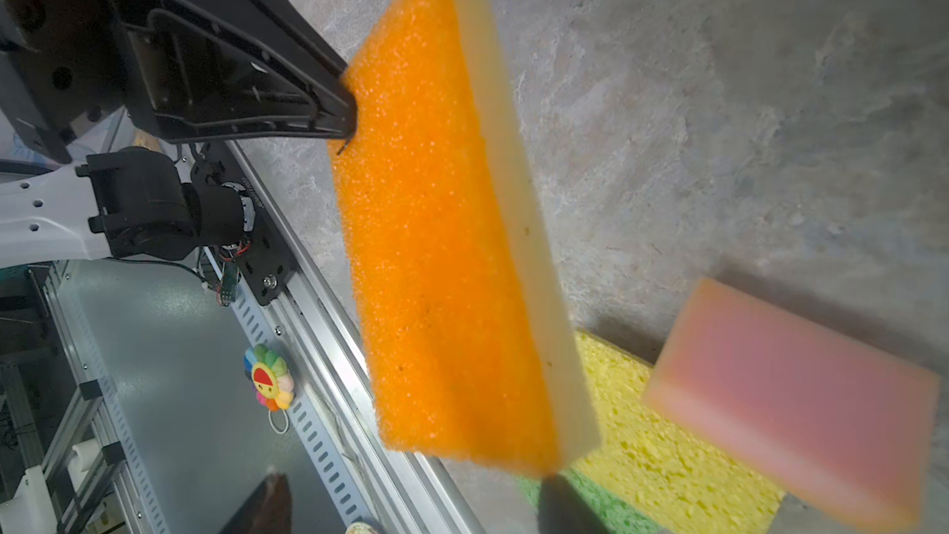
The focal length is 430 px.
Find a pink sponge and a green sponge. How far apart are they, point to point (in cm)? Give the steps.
Pink sponge: at (811, 406), depth ~ 19.6 cm
Green sponge: at (627, 524), depth ~ 27.0 cm
Difference in the image plane ~ 10.5 cm
Depth difference = 27.0 - 19.6 = 7.4 cm
Total distance = sqrt(difference in the image plane**2 + depth difference**2) = sqrt(10.5**2 + 7.4**2) = 12.8 cm
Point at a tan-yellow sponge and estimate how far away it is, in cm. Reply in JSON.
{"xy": [670, 473], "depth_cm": 24.2}
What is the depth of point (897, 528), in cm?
17.4
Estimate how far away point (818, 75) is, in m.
0.227
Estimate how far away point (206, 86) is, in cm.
15.9
